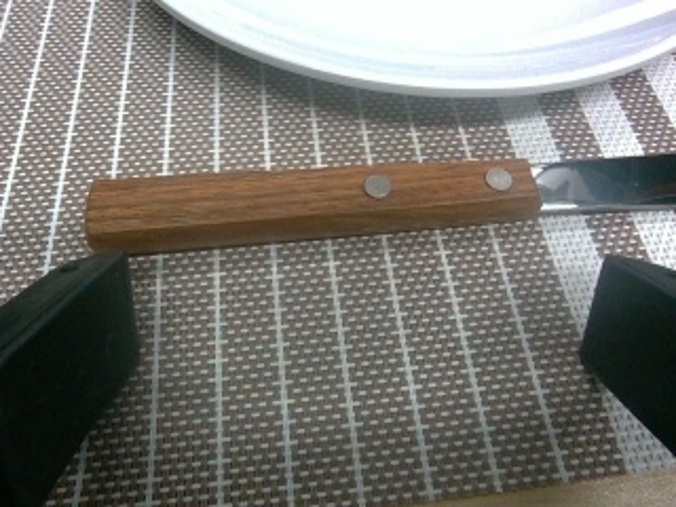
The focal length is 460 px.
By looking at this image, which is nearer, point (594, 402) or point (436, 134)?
point (594, 402)

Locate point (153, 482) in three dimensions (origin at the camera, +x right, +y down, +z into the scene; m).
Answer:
(-0.034, 0.042, 0.082)

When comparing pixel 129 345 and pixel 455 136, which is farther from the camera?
pixel 455 136

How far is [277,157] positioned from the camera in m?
0.115

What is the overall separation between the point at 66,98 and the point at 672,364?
0.146 meters

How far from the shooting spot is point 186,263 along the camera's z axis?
3.99 inches

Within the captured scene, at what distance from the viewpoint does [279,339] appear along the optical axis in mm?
95

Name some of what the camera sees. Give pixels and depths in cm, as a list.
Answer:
- wooden-handled steel knife (313, 201): 9.7 cm
- striped woven placemat (292, 349): 9.4 cm

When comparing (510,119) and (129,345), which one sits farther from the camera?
(510,119)

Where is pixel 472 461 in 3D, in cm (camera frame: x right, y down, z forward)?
(2.5, 3.9, 8.7)

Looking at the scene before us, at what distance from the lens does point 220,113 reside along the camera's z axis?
121 mm

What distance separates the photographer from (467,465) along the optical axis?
87 millimetres

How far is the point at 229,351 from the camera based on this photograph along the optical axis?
9.3cm

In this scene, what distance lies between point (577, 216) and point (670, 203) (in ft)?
0.073

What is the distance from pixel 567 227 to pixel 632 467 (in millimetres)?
52

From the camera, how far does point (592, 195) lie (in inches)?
4.40

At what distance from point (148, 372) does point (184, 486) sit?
0.90 inches

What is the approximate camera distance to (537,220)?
111 mm
